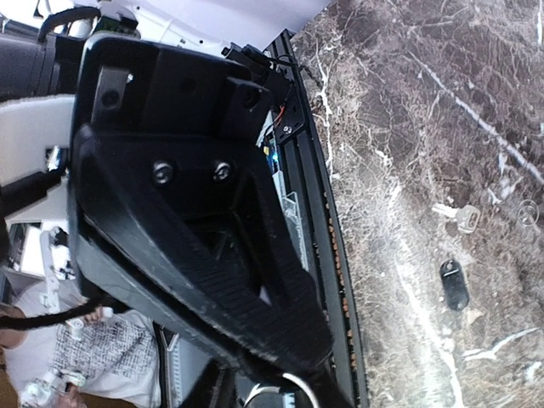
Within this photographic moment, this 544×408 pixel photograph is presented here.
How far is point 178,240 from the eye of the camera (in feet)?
0.213

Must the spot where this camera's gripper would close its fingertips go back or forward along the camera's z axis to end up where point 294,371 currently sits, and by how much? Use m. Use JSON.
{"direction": "back", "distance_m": 0.035}

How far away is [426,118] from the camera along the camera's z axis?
0.284m

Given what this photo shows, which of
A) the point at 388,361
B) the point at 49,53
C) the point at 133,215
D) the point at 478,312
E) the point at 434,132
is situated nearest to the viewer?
the point at 133,215

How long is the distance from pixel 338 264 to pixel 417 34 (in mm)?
325

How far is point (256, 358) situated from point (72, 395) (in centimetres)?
91.3

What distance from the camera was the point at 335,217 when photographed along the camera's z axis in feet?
1.175

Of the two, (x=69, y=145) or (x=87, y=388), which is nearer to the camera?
(x=69, y=145)

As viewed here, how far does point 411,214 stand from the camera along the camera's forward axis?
0.908ft

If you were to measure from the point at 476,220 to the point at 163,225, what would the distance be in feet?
0.882

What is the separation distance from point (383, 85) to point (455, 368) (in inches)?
13.33

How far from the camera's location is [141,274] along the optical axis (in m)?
0.071

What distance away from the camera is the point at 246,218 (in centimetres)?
9.5

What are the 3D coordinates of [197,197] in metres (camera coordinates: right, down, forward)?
(-0.021, -0.002, 0.089)

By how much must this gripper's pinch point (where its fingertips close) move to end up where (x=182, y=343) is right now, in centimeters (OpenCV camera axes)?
(-18.1, 25.6, 48.7)

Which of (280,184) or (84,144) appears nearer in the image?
(84,144)

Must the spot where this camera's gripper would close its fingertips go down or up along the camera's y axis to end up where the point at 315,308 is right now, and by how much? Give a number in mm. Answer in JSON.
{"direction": "up", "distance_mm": 25}

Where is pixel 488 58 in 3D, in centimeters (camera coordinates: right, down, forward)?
(24.9, -16.2, 22.8)

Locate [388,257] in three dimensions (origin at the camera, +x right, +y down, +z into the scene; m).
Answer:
(0.132, 0.056, 0.285)

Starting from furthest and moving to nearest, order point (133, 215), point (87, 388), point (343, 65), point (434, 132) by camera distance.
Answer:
point (87, 388)
point (343, 65)
point (434, 132)
point (133, 215)

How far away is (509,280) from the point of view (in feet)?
0.595

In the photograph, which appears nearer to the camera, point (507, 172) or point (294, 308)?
point (294, 308)

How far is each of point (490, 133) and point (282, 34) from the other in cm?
51.9

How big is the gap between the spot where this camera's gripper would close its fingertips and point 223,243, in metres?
0.042

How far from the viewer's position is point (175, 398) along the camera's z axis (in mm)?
551

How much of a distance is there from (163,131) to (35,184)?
0.046 meters

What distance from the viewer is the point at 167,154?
0.079 meters
